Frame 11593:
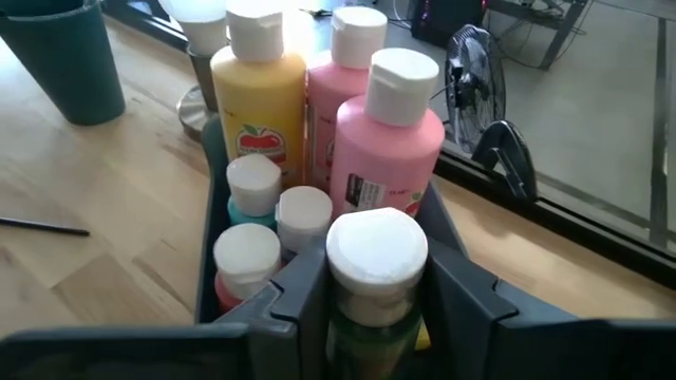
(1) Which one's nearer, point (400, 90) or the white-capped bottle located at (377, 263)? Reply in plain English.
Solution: That's the white-capped bottle located at (377, 263).
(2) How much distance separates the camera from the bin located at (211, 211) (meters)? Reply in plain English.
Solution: Around 0.216 m.
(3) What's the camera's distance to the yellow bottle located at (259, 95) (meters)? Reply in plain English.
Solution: Around 0.172 m.
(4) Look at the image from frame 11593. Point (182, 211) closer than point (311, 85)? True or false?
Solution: False
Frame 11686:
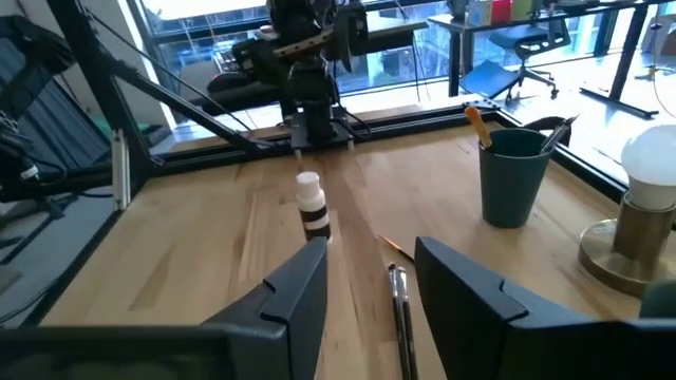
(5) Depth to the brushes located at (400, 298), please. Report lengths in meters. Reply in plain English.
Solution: Maybe 0.354 m.
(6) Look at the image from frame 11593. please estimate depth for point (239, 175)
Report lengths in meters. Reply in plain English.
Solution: Roughly 0.172 m from the viewpoint.
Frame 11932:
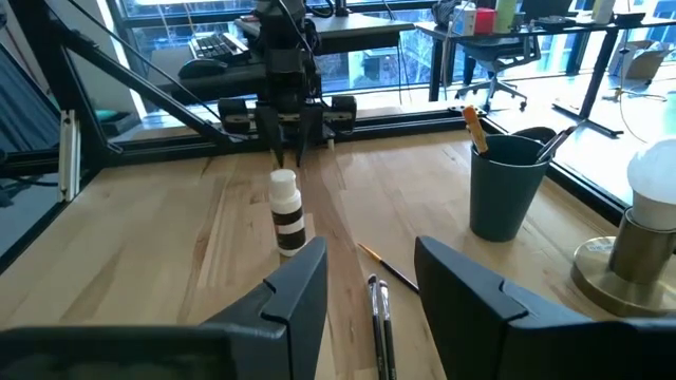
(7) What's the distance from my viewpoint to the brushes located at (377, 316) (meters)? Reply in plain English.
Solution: That's 0.314 m.
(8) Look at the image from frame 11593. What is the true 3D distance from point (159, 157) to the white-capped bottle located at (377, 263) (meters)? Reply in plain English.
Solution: My estimate is 0.298 m.
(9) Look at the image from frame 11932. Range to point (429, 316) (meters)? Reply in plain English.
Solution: The camera is 0.092 m from point (429, 316).
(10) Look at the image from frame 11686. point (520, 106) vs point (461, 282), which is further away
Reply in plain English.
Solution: Looks like point (520, 106).
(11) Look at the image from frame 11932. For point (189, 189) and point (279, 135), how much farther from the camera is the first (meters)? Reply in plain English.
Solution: Roughly 0.103 m farther from the camera.
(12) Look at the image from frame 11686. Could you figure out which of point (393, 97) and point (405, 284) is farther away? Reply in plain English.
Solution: Farther: point (393, 97)
